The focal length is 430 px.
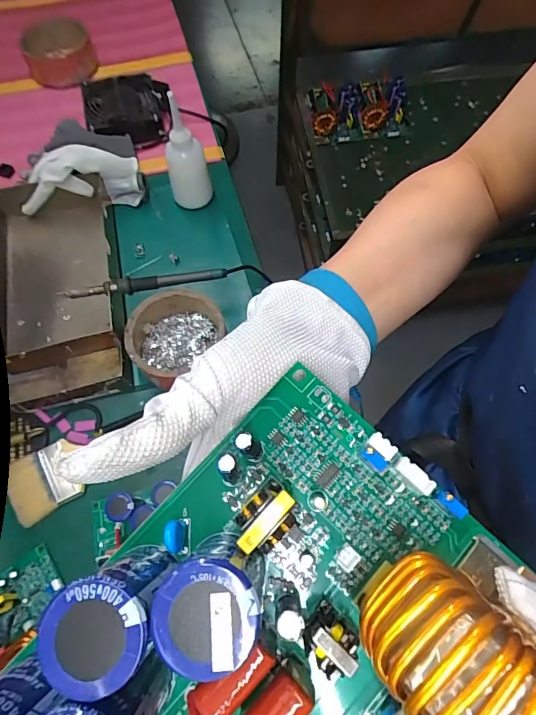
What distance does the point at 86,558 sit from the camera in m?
0.484

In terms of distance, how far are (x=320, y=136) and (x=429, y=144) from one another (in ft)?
1.027

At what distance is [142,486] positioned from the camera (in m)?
0.520

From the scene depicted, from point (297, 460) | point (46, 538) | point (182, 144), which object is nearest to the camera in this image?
point (297, 460)

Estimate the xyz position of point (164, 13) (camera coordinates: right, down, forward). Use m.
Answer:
(-0.220, -0.731, 0.915)

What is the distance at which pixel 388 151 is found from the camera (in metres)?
1.186

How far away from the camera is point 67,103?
0.767m

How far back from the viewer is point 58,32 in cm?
80.0

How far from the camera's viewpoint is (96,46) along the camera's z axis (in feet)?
3.070

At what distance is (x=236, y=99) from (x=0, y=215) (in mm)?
1691

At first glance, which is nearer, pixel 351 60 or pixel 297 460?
pixel 297 460

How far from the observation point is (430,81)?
1255 millimetres

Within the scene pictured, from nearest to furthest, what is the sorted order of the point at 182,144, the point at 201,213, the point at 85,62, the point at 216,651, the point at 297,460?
the point at 216,651 < the point at 297,460 < the point at 182,144 < the point at 201,213 < the point at 85,62

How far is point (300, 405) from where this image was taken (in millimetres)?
178

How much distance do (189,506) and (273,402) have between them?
0.053 m

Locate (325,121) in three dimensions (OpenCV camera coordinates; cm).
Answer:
(15.4, -63.5, 115.8)

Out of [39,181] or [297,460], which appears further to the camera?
[39,181]

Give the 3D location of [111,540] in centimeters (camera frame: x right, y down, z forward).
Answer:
(-17.5, 20.5, 48.0)

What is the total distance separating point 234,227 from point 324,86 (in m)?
0.818

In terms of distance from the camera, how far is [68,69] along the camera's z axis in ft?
2.588

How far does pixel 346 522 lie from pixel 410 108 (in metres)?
1.366

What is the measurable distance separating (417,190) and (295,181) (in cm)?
133.4

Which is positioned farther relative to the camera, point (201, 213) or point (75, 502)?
point (201, 213)
